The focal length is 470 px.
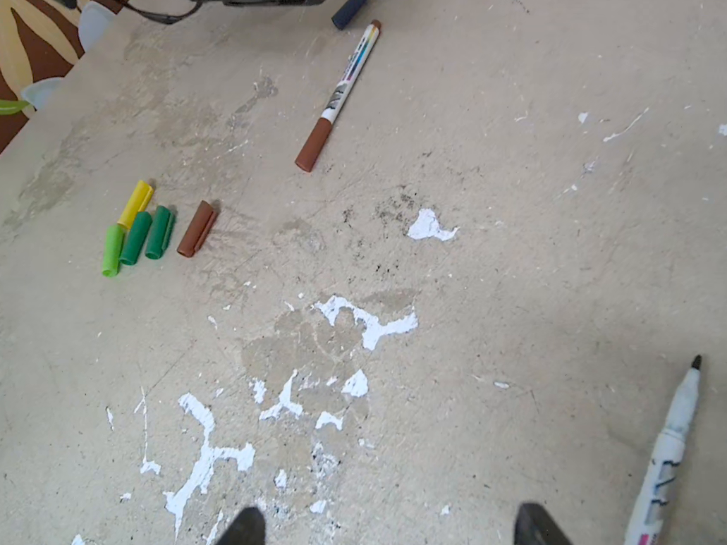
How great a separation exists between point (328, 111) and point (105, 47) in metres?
0.413

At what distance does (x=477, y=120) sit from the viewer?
30.9 cm

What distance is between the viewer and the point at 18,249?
0.466 meters

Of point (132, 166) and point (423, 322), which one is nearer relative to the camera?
point (423, 322)

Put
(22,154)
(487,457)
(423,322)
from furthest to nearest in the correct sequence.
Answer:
(22,154)
(423,322)
(487,457)

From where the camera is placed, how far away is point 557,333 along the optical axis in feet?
0.754

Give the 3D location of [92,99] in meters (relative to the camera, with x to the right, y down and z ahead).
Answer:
(-0.306, -0.184, 0.551)

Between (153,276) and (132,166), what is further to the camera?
(132,166)

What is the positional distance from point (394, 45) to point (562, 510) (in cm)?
32.5

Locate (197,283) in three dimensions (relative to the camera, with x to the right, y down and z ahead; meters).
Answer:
(-0.119, 0.007, 0.348)

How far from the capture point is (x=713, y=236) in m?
0.220

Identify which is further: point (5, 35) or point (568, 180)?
point (5, 35)

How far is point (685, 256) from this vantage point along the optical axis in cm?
22.1

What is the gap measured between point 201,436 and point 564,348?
0.689 feet

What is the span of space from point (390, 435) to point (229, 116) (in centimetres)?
30.6

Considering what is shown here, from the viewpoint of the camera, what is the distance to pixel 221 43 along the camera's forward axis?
49.1 centimetres

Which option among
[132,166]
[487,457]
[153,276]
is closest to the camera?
[487,457]

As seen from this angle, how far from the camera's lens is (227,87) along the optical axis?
1.470 ft

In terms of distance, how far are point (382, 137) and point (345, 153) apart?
0.030 m

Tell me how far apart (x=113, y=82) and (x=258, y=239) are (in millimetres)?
346

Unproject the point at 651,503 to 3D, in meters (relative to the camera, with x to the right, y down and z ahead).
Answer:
(0.110, 0.083, 0.179)

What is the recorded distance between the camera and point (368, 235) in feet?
0.997

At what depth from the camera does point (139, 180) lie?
41.8 centimetres
